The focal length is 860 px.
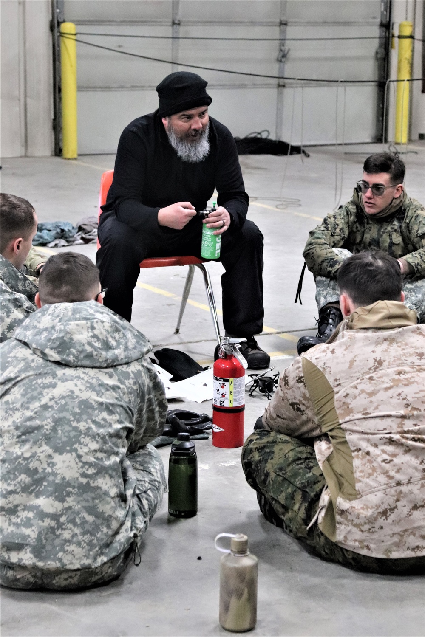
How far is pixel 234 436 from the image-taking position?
355 cm

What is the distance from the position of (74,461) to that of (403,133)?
1286 cm

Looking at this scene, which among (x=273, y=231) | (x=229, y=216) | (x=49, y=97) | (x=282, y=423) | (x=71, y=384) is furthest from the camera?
(x=49, y=97)

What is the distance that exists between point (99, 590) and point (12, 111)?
10.3 metres

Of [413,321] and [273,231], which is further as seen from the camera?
[273,231]

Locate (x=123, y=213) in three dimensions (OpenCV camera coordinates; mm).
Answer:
(-469, -552, 4508)

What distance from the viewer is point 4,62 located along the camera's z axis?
11555 mm

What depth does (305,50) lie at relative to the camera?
13.2 meters

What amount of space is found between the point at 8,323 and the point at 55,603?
1.05m

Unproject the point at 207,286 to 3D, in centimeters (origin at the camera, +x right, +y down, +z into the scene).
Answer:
(-3, -18, 473)

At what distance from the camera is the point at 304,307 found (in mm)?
5785

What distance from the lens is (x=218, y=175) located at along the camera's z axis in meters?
4.74

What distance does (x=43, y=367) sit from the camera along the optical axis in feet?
7.68

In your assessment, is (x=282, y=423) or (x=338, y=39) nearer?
(x=282, y=423)

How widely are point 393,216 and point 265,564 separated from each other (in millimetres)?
2714

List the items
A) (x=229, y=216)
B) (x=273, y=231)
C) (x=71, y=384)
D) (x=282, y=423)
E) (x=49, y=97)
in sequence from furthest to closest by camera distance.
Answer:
(x=49, y=97) > (x=273, y=231) > (x=229, y=216) > (x=282, y=423) > (x=71, y=384)

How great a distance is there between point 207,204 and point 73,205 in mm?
4350

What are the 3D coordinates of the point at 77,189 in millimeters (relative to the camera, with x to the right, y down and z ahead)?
(-1555, -1492, 9867)

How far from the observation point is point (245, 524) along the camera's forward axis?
2889mm

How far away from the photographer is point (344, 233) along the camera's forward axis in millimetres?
4844

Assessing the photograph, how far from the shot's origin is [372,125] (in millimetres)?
14211

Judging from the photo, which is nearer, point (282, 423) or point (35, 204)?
point (282, 423)

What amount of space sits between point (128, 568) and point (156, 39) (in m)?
10.8
